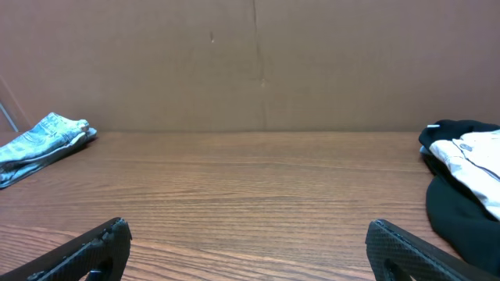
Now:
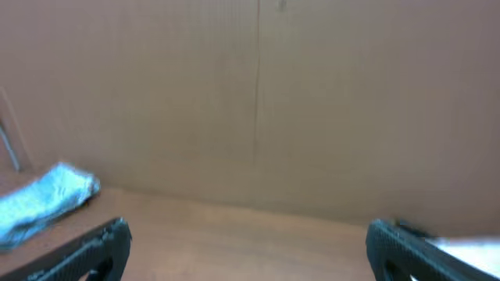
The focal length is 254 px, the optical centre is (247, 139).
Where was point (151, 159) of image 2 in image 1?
[147, 91]
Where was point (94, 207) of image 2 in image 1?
[92, 147]
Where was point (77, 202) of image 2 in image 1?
[71, 141]
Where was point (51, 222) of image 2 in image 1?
[45, 163]
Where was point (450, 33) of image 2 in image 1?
out of view
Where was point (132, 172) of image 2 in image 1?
[130, 112]
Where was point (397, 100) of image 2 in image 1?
out of view
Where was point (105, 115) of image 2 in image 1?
[88, 45]
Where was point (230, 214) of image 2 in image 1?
[240, 138]
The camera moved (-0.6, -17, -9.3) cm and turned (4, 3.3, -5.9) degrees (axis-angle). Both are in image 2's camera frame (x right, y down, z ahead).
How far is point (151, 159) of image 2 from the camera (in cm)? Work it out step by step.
Same point in image 1: (147, 91)
Lens distortion: small
With the camera's turn undone = (147, 91) rotated by (-4, -3.3, 5.9) degrees = (136, 97)
Parallax in y = 97 − 159 = -62 px
Pixels from centre = 97 − 139 = -42 px
Depth = (focal length × move down − pixels from centre × move ahead) ÷ parallax = (254 × (-17) − (-42) × (-9.3)) ÷ (-62) = (-4318 − 390.6) ÷ (-62) = -4708.6 ÷ (-62) = 75.9 cm
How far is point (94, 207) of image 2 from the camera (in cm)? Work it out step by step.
Same point in image 1: (92, 147)
Lens distortion: small
With the camera's turn undone = (92, 147) rotated by (-4, -3.3, 5.9) degrees = (70, 148)
Parallax in y = 148 − 207 = -59 px
Pixels from centre = 148 − 139 = 9 px
Depth = (focal length × move down − pixels from centre × move ahead) ÷ parallax = (254 × (-17) − 9 × (-9.3)) ÷ (-59) = (-4318 − (-83.7)) ÷ (-59) = -4234.3 ÷ (-59) = 71.8 cm
